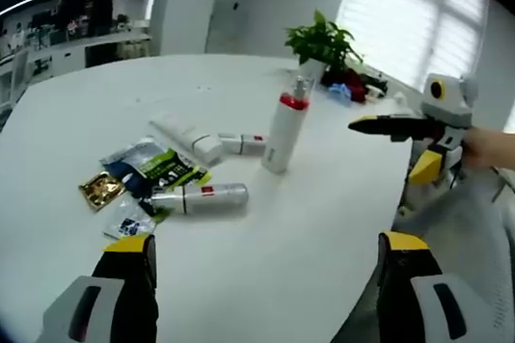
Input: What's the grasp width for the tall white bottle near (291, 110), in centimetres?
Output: 4.1 cm wide.
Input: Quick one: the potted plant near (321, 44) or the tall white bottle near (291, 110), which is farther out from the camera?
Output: The potted plant.
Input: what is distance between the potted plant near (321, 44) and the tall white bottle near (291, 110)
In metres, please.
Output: Around 0.735 m, point to point.
